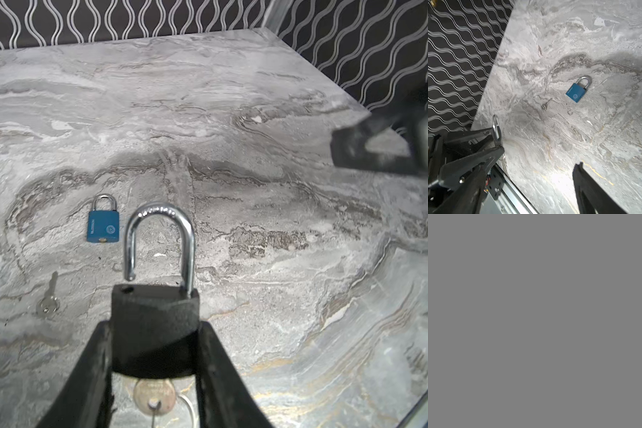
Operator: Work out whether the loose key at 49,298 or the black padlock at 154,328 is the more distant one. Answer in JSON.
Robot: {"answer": "loose key"}
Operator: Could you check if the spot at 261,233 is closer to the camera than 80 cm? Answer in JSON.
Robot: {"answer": true}
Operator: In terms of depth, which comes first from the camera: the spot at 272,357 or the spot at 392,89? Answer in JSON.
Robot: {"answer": "spot at 272,357"}
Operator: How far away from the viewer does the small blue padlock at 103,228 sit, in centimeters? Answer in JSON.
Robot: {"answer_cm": 26.6}
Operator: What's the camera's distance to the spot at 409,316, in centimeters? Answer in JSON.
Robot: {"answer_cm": 37.3}
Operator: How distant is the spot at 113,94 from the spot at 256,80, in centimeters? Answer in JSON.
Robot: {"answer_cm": 32.6}
